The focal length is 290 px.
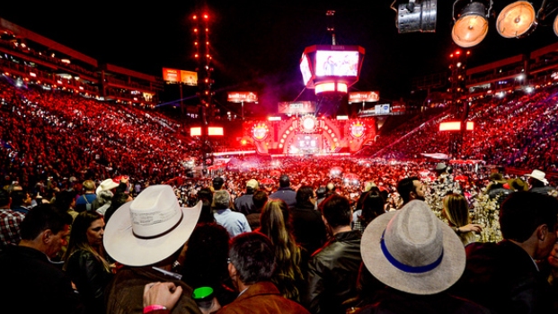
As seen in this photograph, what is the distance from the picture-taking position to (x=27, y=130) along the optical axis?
59.3 feet

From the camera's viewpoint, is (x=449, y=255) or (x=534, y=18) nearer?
(x=449, y=255)

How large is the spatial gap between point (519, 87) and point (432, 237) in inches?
1753

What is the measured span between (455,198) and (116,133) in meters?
28.2

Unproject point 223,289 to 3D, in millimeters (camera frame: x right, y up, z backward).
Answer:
(-434, -1041, -2267)

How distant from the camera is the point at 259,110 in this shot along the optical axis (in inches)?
1908

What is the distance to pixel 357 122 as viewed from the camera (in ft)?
119

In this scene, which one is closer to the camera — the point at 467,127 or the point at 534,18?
the point at 534,18

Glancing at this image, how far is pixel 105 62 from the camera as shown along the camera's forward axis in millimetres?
42397

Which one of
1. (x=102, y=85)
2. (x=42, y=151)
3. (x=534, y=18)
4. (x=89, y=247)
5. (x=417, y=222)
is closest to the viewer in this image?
(x=417, y=222)

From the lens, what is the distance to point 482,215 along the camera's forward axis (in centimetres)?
482

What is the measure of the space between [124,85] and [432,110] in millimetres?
45014

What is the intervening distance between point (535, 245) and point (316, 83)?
72.2 feet

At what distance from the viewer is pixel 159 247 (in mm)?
1938

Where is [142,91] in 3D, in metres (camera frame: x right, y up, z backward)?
(-22.38, 10.79, -48.35)

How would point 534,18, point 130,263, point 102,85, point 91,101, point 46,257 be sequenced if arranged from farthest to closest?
point 102,85 → point 91,101 → point 534,18 → point 46,257 → point 130,263

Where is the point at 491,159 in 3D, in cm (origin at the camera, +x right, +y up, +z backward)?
(1718, -21, -2290)

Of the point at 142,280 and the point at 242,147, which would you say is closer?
the point at 142,280

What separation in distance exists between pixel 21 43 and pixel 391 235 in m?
45.4

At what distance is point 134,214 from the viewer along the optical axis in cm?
196

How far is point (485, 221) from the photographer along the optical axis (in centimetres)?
471

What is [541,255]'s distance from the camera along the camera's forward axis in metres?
2.13

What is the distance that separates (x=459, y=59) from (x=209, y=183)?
27.9 metres
